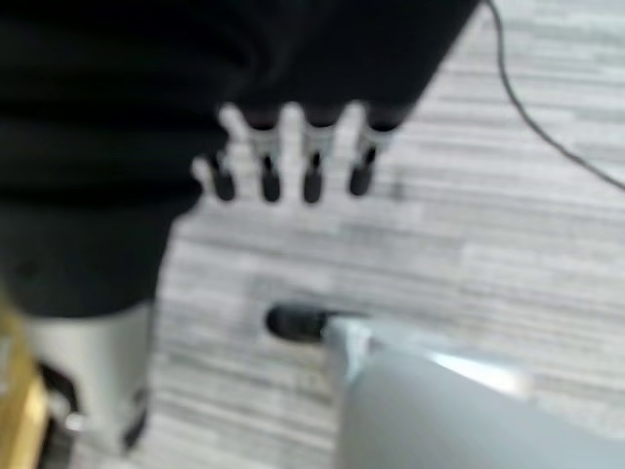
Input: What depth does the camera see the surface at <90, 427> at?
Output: approx. 0.119 meters
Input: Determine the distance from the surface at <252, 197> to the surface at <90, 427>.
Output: approx. 0.510 meters
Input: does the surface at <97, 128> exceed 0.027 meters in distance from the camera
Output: yes
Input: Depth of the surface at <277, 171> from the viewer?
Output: approx. 0.159 meters
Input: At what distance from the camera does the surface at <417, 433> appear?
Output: approx. 0.126 meters
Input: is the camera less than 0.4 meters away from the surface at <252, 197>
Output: no
